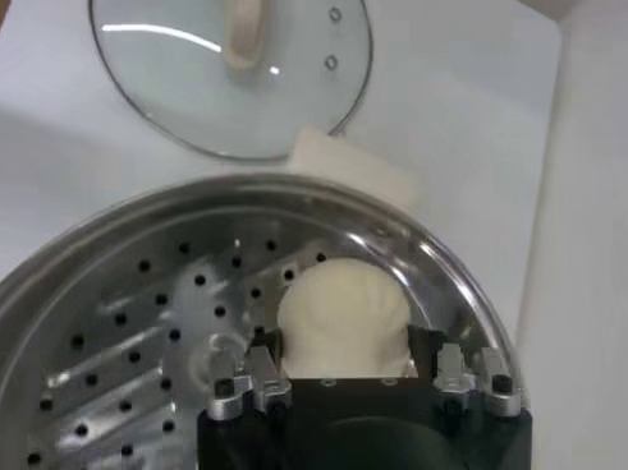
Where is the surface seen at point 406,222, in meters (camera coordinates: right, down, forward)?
(0.056, -0.007, 0.254)

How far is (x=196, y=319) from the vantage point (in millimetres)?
258

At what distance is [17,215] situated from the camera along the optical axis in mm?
373

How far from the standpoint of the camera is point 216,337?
26.3 cm

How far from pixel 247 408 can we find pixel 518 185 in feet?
1.566

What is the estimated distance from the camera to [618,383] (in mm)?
380

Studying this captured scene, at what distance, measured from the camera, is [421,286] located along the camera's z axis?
0.269 metres

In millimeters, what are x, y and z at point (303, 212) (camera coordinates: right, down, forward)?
(-6, -13, 244)

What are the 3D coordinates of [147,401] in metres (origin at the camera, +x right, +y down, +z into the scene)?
(-0.097, 0.098, 0.247)

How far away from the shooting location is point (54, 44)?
0.394 meters

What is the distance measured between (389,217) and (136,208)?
0.455ft

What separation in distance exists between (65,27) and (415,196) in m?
0.382

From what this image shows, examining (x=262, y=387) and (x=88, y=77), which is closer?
(x=262, y=387)

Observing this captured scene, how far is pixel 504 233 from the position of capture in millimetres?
506

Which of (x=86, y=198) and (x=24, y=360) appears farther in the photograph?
(x=86, y=198)

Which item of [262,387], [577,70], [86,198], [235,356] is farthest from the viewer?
[577,70]

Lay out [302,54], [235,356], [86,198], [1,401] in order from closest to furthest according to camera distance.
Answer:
[1,401]
[235,356]
[86,198]
[302,54]

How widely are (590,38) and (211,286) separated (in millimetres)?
573

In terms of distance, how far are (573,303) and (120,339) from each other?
0.445m

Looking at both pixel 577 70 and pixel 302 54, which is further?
pixel 577 70

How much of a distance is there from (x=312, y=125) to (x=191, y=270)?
248mm

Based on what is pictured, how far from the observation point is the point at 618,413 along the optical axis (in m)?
0.373

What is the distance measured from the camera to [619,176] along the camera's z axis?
0.436 meters
